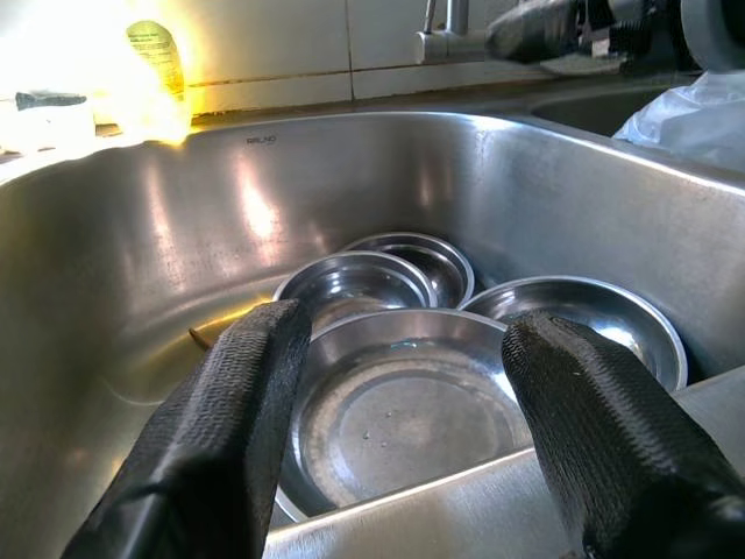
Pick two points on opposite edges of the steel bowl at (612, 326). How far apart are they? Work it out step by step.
Actual size ≈ 13.3 cm
Opposite edges: (504, 284), (685, 355)
Apparent size = sqrt((685 - 504)^2 + (355 - 284)^2) = 194 px
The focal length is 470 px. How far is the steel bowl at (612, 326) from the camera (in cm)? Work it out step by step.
Depth = focal length * actual size / apparent size = 470 * 13.3 / 194 = 32.2 cm
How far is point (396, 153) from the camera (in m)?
0.524
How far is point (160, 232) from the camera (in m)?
0.477
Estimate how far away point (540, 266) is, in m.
0.445
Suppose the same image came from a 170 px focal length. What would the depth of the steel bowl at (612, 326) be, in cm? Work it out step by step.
Depth = focal length * actual size / apparent size = 170 * 13.3 / 194 = 11.7 cm
